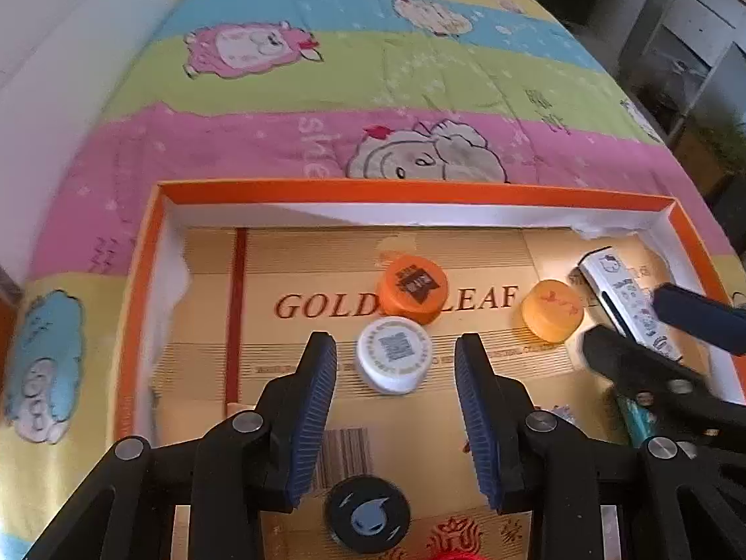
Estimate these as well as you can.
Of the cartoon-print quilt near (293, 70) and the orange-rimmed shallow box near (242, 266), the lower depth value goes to the orange-rimmed shallow box.
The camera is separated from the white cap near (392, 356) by 0.15 metres.
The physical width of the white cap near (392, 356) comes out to 0.03 metres.
